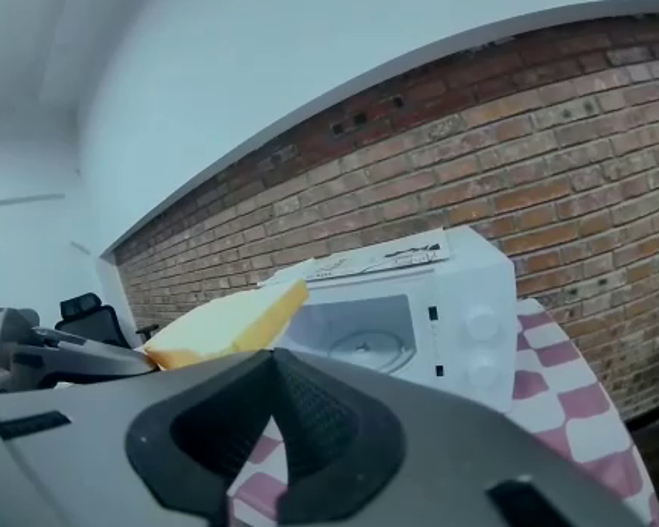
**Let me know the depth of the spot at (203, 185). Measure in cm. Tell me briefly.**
Maybe 90.5cm.

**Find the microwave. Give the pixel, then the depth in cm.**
(402, 309), 55.2cm

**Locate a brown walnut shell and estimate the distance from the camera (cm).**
This photo doesn't show any brown walnut shell.

